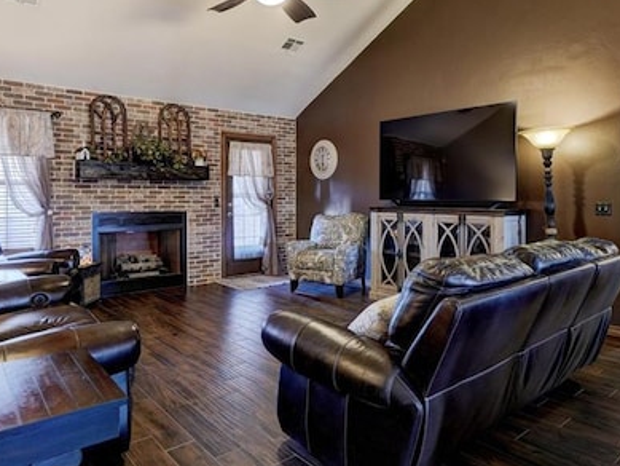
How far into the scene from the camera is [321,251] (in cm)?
554

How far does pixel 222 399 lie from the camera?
9.22 ft

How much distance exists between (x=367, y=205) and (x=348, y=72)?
1814 mm

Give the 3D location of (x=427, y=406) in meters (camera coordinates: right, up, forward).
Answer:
(0.43, -0.62, 1.78)

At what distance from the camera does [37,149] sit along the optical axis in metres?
4.89

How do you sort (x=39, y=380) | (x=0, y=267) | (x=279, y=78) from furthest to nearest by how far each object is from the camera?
(x=279, y=78), (x=0, y=267), (x=39, y=380)

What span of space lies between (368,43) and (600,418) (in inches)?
189

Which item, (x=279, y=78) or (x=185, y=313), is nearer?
(x=185, y=313)

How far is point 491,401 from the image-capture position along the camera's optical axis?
214 centimetres

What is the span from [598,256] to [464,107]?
2.82 meters

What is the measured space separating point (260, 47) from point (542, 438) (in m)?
4.67

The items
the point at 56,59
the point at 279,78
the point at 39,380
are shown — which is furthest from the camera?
the point at 279,78

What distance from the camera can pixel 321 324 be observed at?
206cm

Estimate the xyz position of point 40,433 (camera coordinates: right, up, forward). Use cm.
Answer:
(-76, -55, 137)

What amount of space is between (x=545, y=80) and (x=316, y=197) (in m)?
3.41

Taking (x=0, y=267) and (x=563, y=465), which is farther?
(x=0, y=267)

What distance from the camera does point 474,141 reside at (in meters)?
4.60

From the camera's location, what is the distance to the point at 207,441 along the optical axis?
2375mm

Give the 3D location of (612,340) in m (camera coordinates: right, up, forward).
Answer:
(2.47, -0.86, 3.94)

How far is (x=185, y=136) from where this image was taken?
19.7ft

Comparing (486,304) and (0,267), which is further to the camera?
(0,267)

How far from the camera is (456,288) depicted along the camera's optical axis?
1721 mm

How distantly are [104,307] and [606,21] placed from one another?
5426 millimetres
